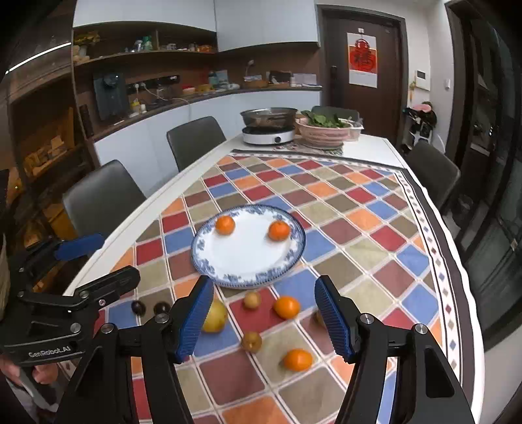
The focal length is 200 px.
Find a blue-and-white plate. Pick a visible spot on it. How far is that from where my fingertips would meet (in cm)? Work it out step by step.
Where the fingertips would meet: at (265, 280), depth: about 12.9 cm
Blue-and-white plate: at (241, 259), depth: about 35.5 cm
Forward = object depth - fingertip depth = 35.5 - 12.9 = 22.6 cm
Right of the fingertips: about -4.1 cm
Down from the fingertips: about 2.6 cm
Total distance = sqrt(forward^2 + right^2 + down^2) = sqrt(22.6^2 + (-4.1)^2 + 2.6^2) = 23.1 cm
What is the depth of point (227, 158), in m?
0.766
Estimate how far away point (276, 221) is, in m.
0.380
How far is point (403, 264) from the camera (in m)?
0.312
